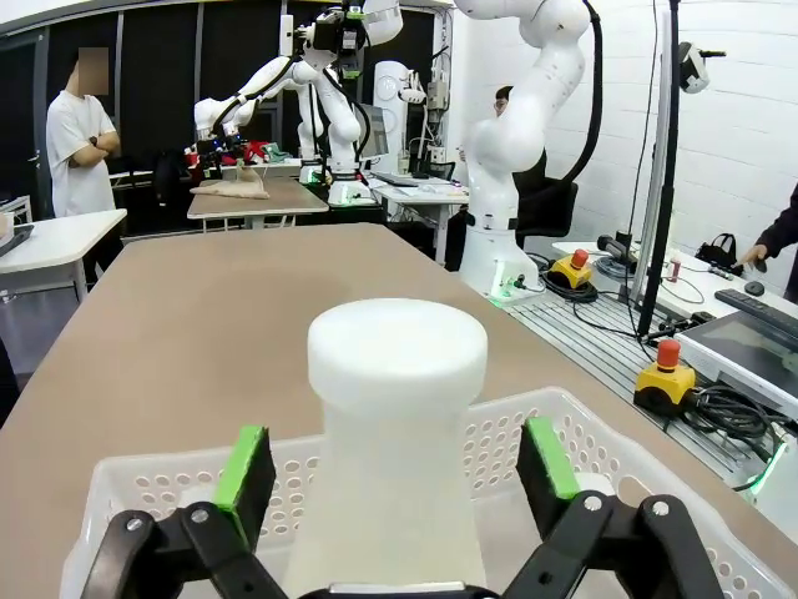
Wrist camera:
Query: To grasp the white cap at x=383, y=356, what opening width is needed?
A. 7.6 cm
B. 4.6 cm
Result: B
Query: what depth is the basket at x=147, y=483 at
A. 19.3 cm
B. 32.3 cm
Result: A
